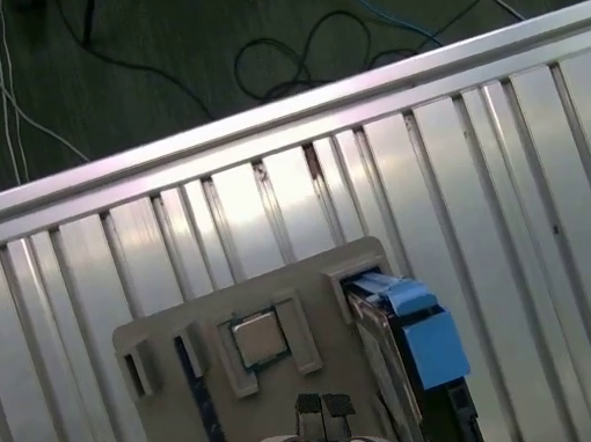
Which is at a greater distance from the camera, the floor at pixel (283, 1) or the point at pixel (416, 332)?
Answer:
The floor, by depth.
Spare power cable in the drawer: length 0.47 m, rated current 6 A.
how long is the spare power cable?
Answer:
0.47 m
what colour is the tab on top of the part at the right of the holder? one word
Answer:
Blue
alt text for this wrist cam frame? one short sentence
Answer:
A gripper hovers over a grey holder with a silver chip and other parts in its slots.
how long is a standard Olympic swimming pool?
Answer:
50 metres
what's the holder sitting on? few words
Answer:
a ribbed metal surface
